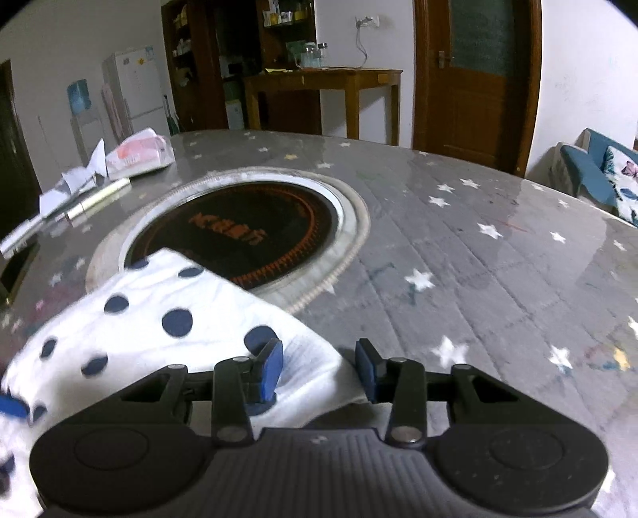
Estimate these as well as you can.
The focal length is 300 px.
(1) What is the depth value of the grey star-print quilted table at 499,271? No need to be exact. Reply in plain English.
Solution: The z-distance from the camera to the grey star-print quilted table at 499,271 is 9 in.
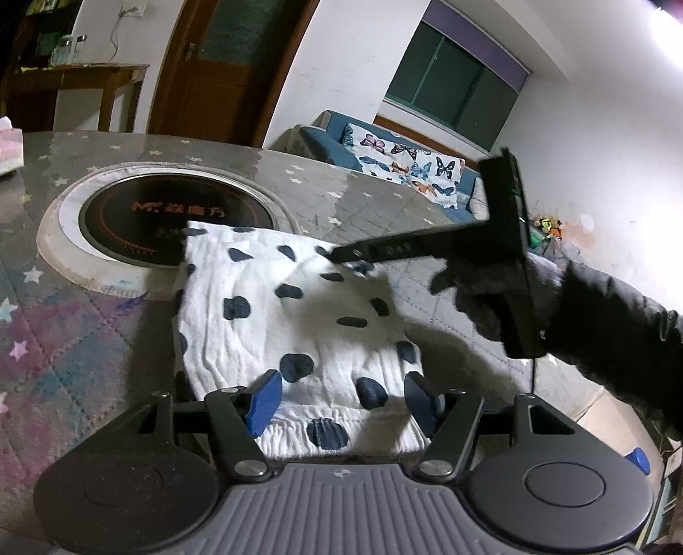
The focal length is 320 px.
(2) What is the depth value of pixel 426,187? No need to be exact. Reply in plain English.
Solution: The z-distance from the camera to pixel 426,187 is 92 in.
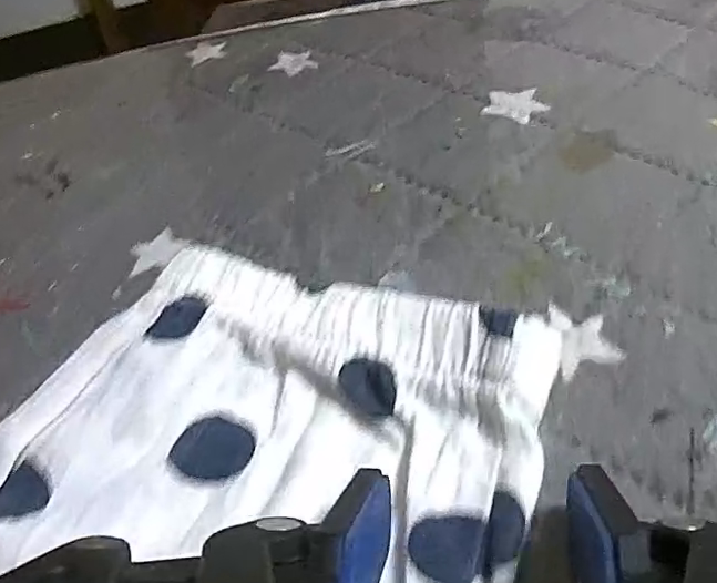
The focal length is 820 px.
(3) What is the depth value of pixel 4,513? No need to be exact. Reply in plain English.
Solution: The z-distance from the camera to pixel 4,513 is 7 in.
